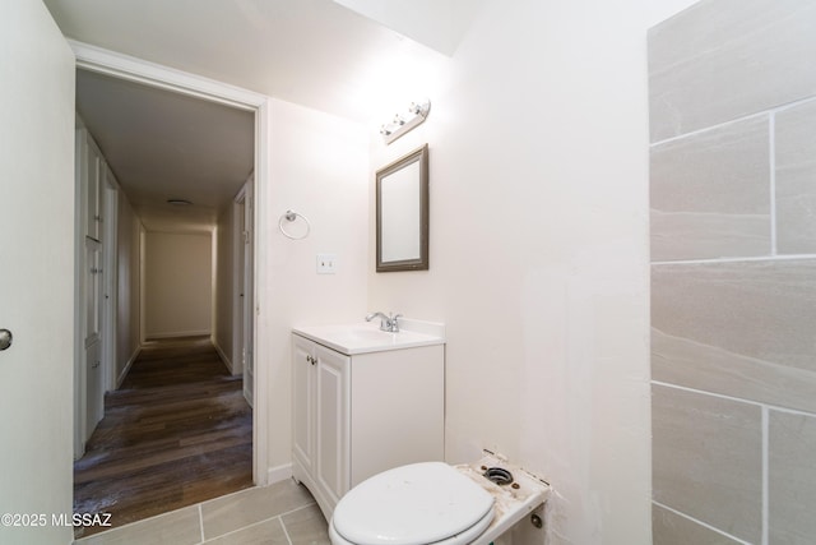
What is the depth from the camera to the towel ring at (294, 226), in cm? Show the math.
Opposite edges: (277, 225), (310, 225)
True size across the line of sight ≈ 18.6 cm
Apparent size = 310 - 277 = 33 px
Focal length ≈ 320 px
Distance = focal length · true size / apparent size = 320 · 18.6 / 33 = 180.4 cm
